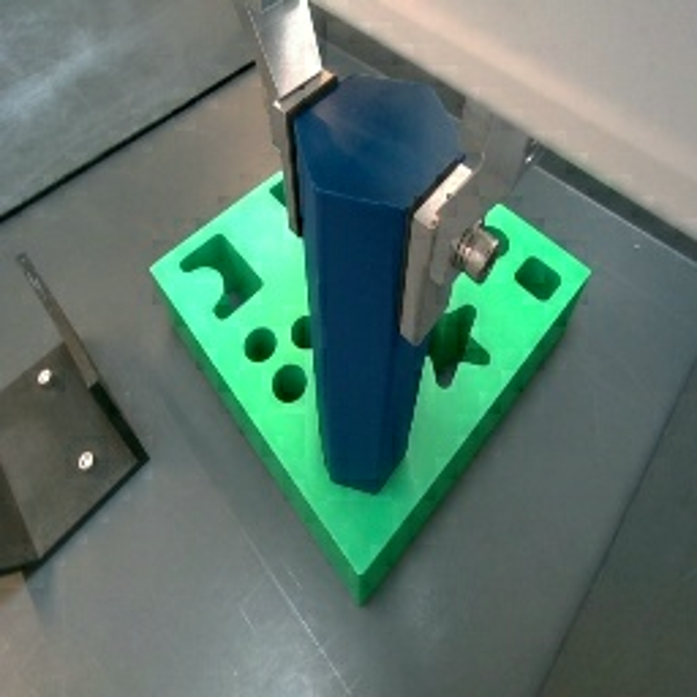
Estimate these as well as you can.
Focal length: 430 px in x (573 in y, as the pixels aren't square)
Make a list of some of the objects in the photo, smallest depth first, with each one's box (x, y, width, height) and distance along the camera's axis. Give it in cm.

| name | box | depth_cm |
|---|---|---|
| black metal bracket | [0, 253, 147, 321] | 30.5 |
| green shape sorter block | [152, 174, 439, 430] | 37.1 |

